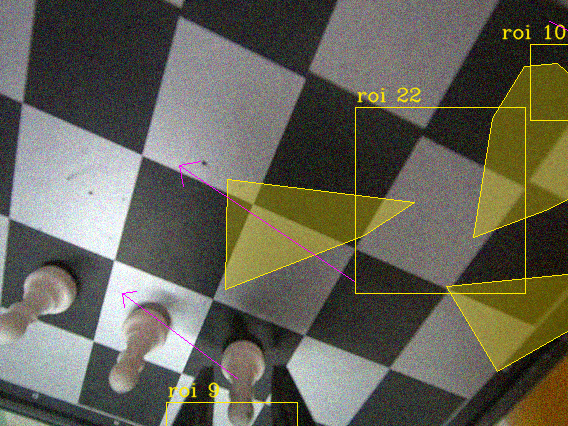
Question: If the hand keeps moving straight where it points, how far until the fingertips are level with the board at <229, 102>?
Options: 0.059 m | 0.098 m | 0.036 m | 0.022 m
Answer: 0.022 m

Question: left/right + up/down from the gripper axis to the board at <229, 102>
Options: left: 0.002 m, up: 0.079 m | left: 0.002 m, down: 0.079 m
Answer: left: 0.002 m, up: 0.079 m

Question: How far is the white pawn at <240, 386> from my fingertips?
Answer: 0.003 m

